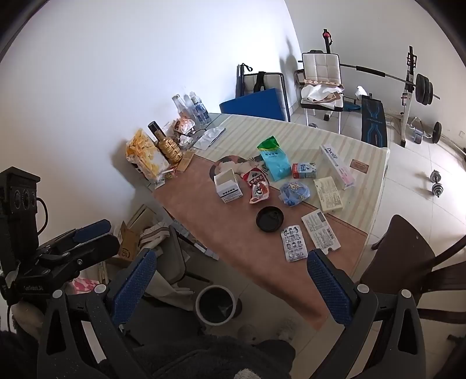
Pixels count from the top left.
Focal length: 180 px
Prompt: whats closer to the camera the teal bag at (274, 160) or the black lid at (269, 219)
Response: black lid

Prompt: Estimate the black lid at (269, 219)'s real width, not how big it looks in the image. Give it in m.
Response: 0.093

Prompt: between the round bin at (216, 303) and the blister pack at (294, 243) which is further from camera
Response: round bin

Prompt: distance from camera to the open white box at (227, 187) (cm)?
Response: 62.5

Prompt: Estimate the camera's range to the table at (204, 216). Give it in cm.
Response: 68.2

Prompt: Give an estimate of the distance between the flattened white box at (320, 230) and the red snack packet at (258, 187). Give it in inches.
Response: 10.9

